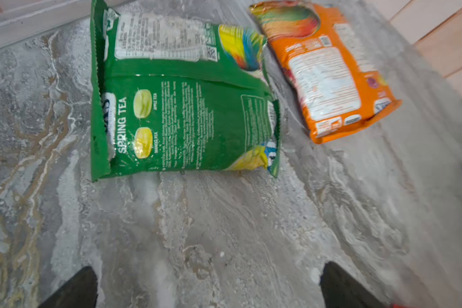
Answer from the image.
If someone at the camera is told to take the leftmost of the two, which do they pick, the green pouch @ [182, 102] or the orange pouch @ [326, 71]?
A) the green pouch
B) the orange pouch
=> A)
If this photo were mirrored horizontally, which would appear on the left, the orange pouch @ [326, 71] or the green pouch @ [182, 102]?
A) the green pouch
B) the orange pouch
=> B)
